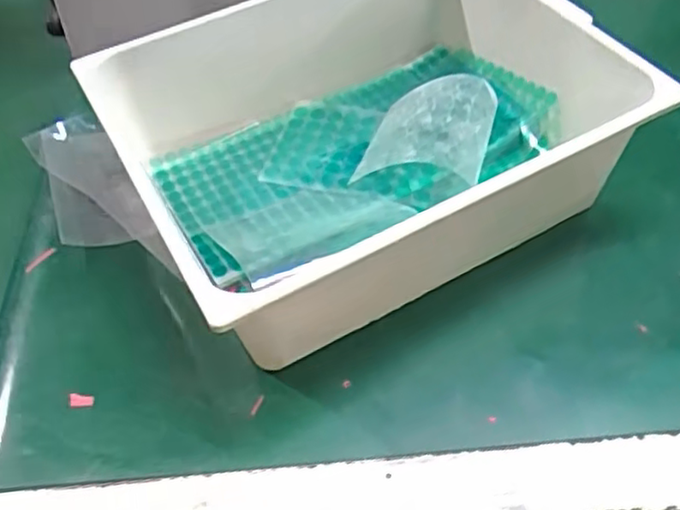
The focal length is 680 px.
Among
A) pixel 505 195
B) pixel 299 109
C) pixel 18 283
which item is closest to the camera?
pixel 505 195

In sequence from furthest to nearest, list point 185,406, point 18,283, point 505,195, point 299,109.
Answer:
point 299,109
point 18,283
point 185,406
point 505,195

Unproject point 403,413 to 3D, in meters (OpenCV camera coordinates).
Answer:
(0.042, 0.105, 0.451)

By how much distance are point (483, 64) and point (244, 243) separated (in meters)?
0.287

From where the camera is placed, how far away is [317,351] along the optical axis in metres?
0.485

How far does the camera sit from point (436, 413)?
0.449 m

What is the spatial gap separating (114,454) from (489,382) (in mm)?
254

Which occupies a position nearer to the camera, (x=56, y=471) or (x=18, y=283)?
(x=56, y=471)

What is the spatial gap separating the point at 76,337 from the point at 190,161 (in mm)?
170

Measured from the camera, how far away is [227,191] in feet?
1.845

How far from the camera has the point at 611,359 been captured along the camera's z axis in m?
0.463

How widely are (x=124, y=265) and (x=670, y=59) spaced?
0.648 m

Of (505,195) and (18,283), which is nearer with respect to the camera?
(505,195)

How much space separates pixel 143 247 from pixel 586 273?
1.132 ft

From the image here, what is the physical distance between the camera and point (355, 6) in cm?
61.9

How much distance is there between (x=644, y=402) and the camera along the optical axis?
447mm

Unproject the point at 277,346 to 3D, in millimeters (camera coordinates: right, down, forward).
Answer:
(-41, 61, 448)

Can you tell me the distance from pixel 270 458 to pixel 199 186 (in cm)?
23.8

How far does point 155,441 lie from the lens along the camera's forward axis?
0.449m

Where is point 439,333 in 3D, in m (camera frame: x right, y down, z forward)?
(0.072, 0.057, 0.491)

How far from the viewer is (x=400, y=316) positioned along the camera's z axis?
504 mm

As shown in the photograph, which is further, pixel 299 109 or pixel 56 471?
pixel 299 109

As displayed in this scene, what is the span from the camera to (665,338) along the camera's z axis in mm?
478
